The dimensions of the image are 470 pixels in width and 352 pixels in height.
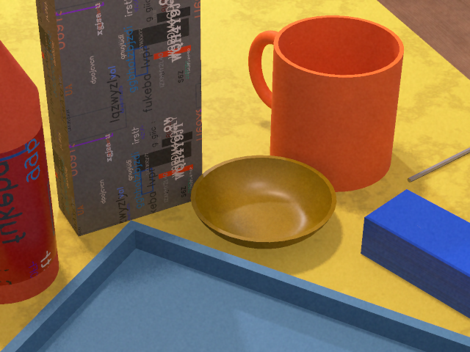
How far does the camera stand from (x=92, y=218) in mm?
674

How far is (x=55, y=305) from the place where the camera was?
59.7 cm

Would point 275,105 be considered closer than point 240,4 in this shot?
Yes

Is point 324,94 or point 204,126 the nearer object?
point 324,94

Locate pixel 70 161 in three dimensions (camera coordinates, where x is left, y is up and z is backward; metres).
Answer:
(0.102, 0.009, -0.643)

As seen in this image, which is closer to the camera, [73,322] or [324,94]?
[73,322]

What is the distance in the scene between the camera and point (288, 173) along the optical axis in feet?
2.334

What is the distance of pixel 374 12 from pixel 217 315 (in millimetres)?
431

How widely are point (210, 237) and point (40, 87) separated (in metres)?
0.236

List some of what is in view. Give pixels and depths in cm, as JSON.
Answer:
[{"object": "bowl", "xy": [263, 201], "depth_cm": 70.4}]

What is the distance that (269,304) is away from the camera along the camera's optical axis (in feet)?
2.038

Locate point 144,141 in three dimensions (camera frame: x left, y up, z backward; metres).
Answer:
(0.058, 0.022, -0.662)

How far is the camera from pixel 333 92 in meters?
0.674

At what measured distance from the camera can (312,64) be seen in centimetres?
75.6

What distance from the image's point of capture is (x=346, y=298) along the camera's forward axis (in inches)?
23.77

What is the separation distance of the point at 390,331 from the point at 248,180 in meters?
0.167

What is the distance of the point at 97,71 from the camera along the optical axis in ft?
2.023

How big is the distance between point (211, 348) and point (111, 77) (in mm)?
173
